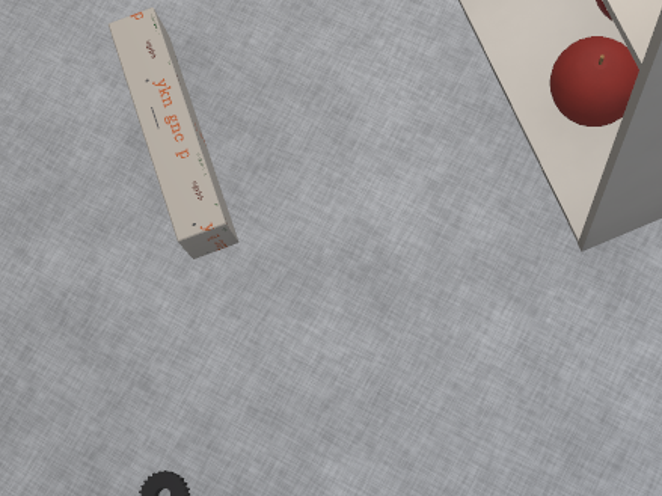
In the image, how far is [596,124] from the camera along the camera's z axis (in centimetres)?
74.2

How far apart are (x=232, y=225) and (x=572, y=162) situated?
0.248 meters

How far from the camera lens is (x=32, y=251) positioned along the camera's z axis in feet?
2.626

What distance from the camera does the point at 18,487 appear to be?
2.463 ft

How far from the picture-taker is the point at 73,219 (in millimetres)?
804

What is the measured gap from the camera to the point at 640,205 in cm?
69.4

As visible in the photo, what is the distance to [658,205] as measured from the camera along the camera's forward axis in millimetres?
713

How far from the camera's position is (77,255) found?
2.609 ft

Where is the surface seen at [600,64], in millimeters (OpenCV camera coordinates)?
(180, -123, 719)

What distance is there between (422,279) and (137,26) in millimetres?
279

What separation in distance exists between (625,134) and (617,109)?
0.188 m

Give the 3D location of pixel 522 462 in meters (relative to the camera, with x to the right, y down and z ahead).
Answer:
(0.129, 0.144, 0.715)

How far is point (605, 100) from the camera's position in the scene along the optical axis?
72.2 cm

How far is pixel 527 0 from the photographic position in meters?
0.803

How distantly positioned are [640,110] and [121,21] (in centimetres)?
42.0

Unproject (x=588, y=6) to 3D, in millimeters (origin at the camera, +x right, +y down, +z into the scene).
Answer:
(190, -178, 796)
